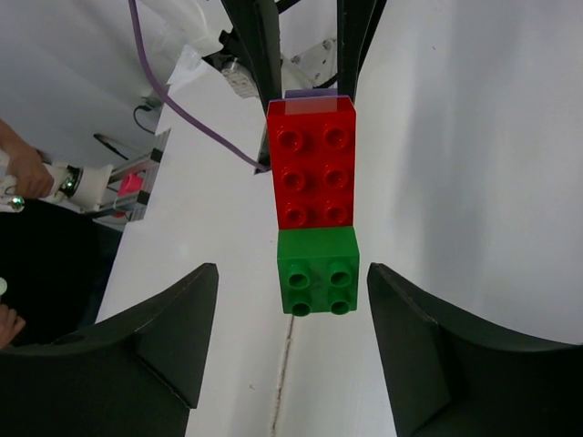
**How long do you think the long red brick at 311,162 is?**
5.1 centimeters

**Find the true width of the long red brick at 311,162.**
3.1 centimeters

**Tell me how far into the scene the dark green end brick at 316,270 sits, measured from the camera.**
13.6 centimeters

